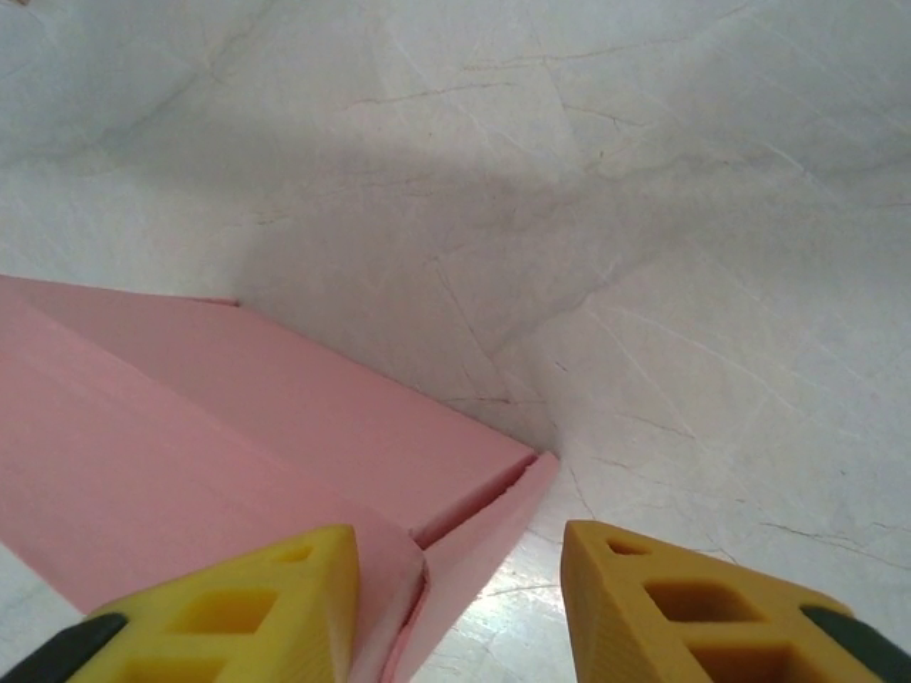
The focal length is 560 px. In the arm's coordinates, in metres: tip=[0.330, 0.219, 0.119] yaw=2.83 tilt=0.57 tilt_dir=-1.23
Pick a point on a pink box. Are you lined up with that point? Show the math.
Pink box: at (178, 433)
Where the gripper would land: (569, 439)
Error right in the picture ≈ -0.066 m
Error up in the picture ≈ 0.016 m
Picture right, in the arm's axes = (cos(yaw), sin(yaw)) = (cos(2.83), sin(2.83)) = (-0.952, 0.307)
Picture up, in the arm's axes = (-sin(yaw), cos(yaw)) = (-0.307, -0.952)
Move = error right · picture right + error up · picture up = -0.066 · (-0.952, 0.307) + 0.016 · (-0.307, -0.952) = (0.058, -0.035) m
New position = tip + move = (0.330, 0.219) + (0.058, -0.035) = (0.388, 0.184) m
Length of the move = √(0.058² + (-0.035)²) = 0.068 m
Lined up (within 0.02 m)? 0.068 ≥ 0.02, so no
